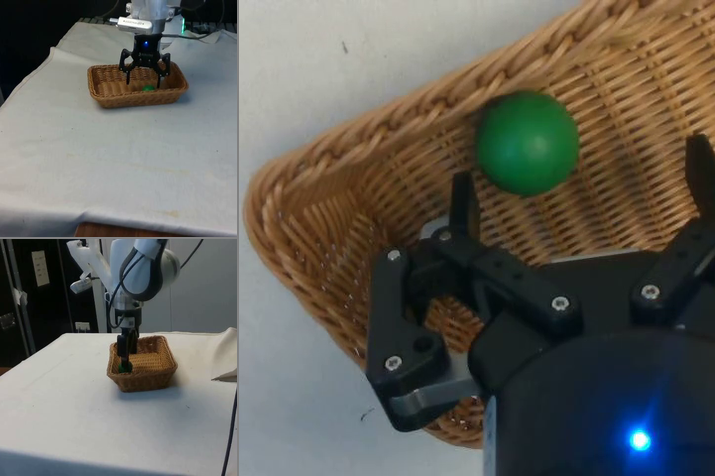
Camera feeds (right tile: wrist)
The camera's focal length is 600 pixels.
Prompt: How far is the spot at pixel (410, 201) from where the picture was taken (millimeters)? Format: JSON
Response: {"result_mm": 296}

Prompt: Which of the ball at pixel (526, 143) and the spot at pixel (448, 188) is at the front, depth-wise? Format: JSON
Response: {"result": "ball at pixel (526, 143)"}

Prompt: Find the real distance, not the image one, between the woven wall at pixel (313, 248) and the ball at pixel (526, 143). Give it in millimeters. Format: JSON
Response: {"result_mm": 102}

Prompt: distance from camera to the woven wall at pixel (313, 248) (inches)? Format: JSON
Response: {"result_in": 10.4}

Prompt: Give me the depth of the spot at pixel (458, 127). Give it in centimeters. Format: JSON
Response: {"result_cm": 27.4}

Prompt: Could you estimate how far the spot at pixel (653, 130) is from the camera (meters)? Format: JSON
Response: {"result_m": 0.275}

